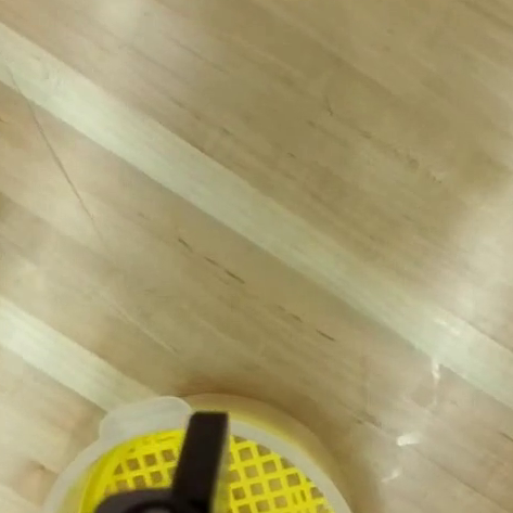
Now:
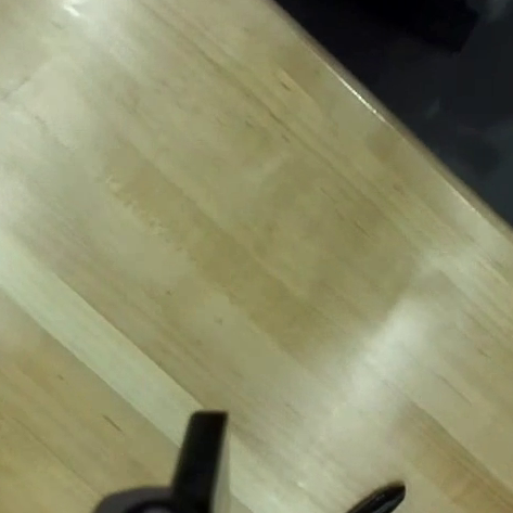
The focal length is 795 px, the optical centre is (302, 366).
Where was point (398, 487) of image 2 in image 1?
out of view
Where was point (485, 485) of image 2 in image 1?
out of view
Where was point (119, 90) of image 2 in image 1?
[489, 116]
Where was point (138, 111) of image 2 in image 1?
[509, 133]
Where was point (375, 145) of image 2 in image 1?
out of view
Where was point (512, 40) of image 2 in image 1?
out of view
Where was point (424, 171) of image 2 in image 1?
out of view
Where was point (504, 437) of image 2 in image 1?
out of view
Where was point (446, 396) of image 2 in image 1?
out of view
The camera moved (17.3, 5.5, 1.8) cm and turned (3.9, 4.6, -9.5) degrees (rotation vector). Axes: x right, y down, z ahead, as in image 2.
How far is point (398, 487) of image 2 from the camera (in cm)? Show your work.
In image 1: out of view, so can't triangulate
Depth by eye ≈ 42.4 cm
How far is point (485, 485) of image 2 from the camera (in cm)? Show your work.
In image 1: out of view, so can't triangulate
Depth by eye ≈ 42.6 cm
